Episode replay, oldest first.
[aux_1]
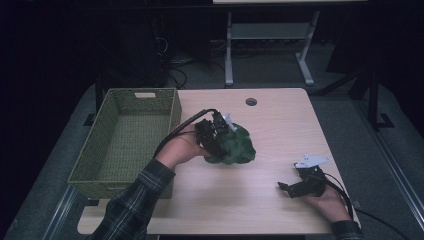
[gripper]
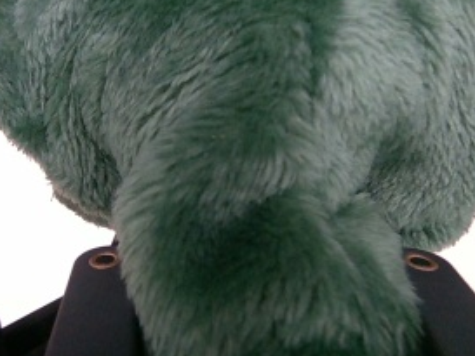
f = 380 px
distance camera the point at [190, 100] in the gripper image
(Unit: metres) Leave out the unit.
0.069
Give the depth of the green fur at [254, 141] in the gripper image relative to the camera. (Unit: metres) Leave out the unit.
0.066
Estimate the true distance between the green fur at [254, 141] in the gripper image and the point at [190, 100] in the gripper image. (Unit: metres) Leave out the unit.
0.014
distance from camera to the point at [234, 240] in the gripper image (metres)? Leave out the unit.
0.064
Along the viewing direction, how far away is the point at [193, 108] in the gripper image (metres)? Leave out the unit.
0.068
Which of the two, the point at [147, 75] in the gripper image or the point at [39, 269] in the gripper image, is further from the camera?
point at [39, 269] in the gripper image
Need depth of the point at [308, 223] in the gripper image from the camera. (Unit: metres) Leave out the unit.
0.065
